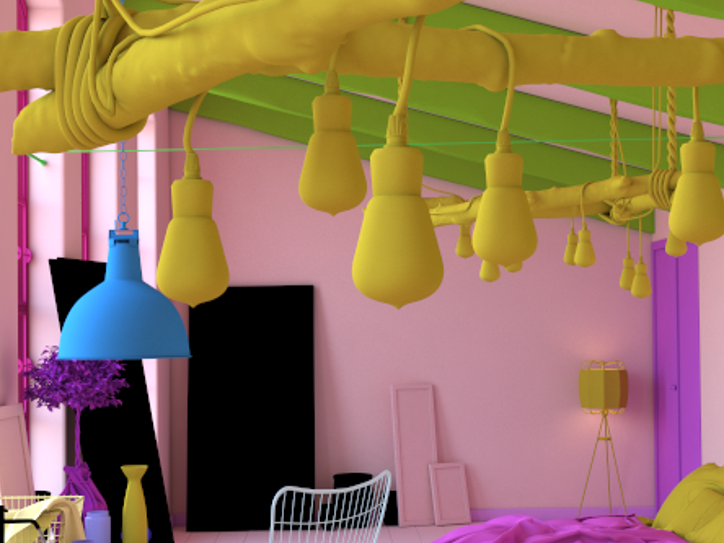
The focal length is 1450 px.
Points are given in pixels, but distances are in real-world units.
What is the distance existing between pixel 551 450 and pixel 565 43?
37.3 ft

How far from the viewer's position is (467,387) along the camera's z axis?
1341 centimetres

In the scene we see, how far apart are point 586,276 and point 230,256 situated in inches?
130

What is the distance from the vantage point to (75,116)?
6.95 ft

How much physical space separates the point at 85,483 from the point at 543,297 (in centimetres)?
763

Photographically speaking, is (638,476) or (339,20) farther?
(638,476)

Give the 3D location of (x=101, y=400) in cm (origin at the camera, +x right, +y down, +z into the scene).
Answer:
(-116, 57, 644)

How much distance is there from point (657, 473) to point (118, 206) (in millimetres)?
5993

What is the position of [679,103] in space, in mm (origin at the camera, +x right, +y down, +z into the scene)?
(1712, -906, 7802)

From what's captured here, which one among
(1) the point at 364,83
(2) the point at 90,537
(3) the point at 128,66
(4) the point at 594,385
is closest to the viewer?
(3) the point at 128,66

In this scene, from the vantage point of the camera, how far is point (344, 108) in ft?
7.02

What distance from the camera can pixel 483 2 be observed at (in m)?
7.68

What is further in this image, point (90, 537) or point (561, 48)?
point (90, 537)

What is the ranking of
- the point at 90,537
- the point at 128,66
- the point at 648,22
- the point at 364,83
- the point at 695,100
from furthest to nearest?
the point at 364,83 → the point at 648,22 → the point at 90,537 → the point at 695,100 → the point at 128,66

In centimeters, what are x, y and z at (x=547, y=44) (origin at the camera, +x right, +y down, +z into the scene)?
(29, -36, 229)

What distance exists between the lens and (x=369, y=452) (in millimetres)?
13356

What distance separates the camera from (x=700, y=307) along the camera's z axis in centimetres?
1177

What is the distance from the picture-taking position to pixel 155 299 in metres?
5.63

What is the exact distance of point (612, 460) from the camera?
13.4m

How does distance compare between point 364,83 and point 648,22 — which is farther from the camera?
point 364,83

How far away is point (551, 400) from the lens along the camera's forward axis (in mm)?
13425

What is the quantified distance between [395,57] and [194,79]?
425 millimetres

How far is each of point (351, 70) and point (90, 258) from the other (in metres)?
8.02
